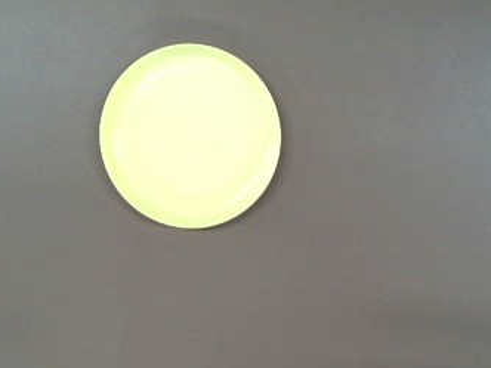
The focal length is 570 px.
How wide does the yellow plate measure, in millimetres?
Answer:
Approximately 185 mm
